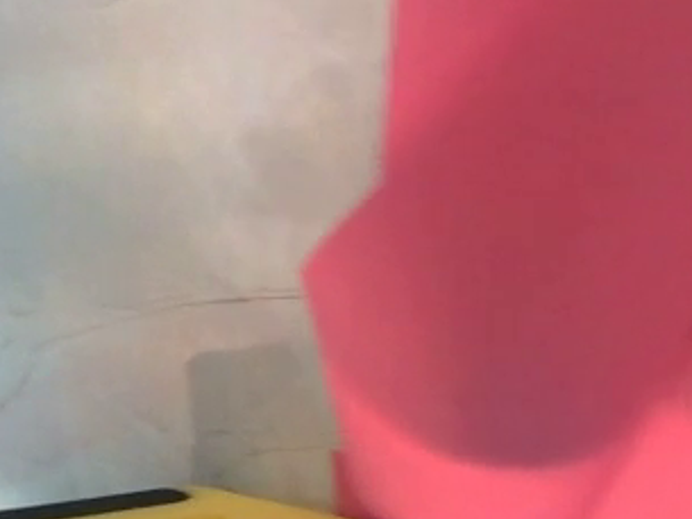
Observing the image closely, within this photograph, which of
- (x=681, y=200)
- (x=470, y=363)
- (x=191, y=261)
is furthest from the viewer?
(x=191, y=261)

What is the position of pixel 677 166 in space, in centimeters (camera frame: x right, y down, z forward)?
(3.9, -1.1, 10.1)

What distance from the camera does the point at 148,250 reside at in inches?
6.55

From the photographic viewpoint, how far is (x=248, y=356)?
157 mm

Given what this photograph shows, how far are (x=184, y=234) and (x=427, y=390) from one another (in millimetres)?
54

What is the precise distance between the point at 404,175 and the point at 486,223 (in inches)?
0.57

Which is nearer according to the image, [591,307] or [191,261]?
[591,307]

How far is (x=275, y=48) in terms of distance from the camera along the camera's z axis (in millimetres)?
136

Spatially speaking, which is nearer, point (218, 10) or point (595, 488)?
point (595, 488)

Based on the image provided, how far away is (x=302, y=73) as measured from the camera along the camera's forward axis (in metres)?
0.134

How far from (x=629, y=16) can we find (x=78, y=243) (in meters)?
0.118

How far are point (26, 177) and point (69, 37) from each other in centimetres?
3.4

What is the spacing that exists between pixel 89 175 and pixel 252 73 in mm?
47

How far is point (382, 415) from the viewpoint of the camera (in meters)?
0.138

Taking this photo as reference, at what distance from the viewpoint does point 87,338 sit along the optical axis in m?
0.185

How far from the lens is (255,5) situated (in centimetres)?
13.6

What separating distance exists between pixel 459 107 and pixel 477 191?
1.1 cm

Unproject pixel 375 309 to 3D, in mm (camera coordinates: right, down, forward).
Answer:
(5, 8, 135)

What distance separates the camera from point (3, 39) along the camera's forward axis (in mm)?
176

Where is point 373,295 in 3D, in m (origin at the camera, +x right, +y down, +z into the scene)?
(0.004, 0.006, 0.135)

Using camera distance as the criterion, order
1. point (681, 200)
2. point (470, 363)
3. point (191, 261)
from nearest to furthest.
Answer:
point (681, 200)
point (470, 363)
point (191, 261)

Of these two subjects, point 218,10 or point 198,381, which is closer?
point 218,10

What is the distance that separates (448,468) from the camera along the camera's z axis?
132 millimetres
